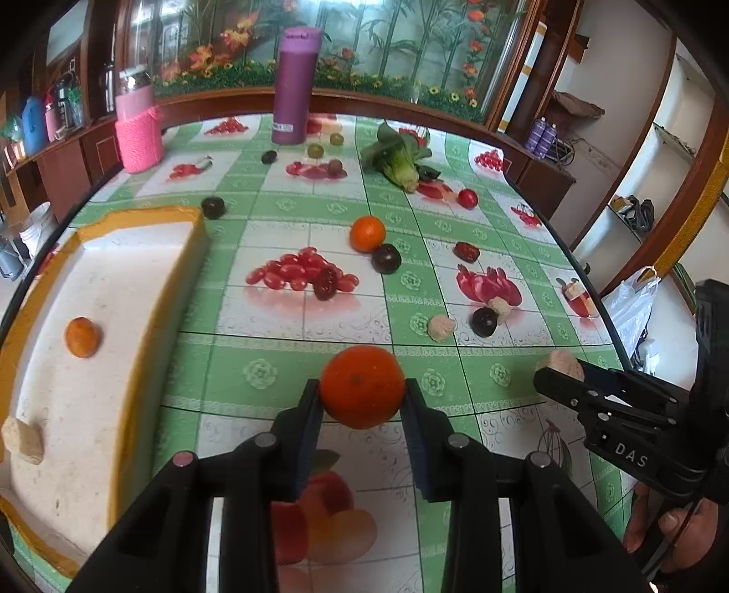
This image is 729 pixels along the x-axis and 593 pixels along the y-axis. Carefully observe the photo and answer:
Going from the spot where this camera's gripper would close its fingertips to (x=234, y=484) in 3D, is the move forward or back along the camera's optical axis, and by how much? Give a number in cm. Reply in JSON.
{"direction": "back", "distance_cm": 7.5}

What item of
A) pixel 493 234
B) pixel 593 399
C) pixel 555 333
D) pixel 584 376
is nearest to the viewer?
pixel 593 399

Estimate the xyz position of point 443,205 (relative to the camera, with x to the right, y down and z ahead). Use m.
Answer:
(0.120, -0.158, 0.370)

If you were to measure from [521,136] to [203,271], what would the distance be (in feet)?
5.42

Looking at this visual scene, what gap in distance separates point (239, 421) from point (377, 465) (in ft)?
0.30

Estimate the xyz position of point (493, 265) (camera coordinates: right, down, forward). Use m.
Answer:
(0.161, -0.059, 0.307)

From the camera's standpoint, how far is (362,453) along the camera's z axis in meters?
0.16

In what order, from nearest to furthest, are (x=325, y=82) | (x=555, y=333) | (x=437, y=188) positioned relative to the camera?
1. (x=555, y=333)
2. (x=437, y=188)
3. (x=325, y=82)

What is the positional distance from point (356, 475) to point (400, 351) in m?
0.10

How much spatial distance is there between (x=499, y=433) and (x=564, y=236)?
5.366 feet

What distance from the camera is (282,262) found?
239 mm

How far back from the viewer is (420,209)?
0.34 meters

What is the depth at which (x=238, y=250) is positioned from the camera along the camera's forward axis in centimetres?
23.9

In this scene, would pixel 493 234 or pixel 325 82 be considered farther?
pixel 325 82

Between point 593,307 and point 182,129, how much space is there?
0.84 meters

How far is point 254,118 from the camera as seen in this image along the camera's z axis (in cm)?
43.8

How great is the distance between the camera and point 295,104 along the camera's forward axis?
35.3cm

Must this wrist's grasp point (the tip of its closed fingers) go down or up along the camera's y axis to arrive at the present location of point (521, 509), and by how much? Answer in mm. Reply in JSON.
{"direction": "down", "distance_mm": 19}

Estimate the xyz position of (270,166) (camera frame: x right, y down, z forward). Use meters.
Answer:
(-0.129, -0.213, 0.348)

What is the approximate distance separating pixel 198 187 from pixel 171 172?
0.09 m

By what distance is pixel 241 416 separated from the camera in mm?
157

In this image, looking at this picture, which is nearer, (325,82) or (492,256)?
(492,256)

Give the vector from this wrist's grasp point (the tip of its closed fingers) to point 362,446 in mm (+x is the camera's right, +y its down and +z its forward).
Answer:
(2, 48, 32)

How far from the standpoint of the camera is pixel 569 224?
122.6cm

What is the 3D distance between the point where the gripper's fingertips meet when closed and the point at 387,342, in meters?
0.09

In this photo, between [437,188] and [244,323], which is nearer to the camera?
[244,323]

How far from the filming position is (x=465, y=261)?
11.74 inches
